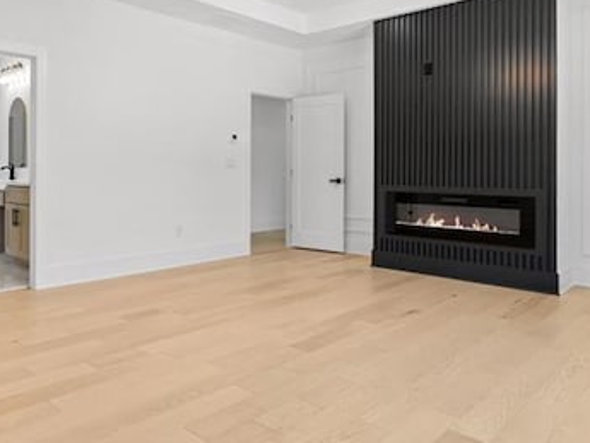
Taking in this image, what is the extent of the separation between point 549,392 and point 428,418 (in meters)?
0.74

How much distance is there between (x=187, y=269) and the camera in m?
5.83

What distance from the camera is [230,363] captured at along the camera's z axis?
9.89 ft

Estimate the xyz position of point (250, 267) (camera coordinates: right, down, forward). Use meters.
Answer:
(-0.52, 0.52, 5.94)

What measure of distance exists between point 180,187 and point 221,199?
0.66m

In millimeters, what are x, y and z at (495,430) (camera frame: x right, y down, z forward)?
(857, 888, 2304)

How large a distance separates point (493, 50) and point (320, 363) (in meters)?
3.72

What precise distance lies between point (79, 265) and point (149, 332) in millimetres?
1927

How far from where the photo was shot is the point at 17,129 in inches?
280

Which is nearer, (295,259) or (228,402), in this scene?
(228,402)

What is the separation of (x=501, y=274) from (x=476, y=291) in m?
0.42

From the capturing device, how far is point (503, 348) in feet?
10.9

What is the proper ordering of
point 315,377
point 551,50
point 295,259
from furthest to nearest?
point 295,259 > point 551,50 > point 315,377

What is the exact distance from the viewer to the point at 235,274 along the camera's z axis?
5.54 meters

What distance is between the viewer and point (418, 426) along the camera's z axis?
2.32 metres

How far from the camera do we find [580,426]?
235 centimetres

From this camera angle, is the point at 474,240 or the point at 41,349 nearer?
the point at 41,349

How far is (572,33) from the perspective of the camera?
495 cm

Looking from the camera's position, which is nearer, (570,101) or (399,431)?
(399,431)

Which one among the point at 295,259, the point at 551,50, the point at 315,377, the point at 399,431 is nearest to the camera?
the point at 399,431

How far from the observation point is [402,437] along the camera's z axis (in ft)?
7.35

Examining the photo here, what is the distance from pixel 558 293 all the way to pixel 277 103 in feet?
19.3

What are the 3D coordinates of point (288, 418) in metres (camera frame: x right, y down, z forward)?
(-0.03, 0.87, 2.37)
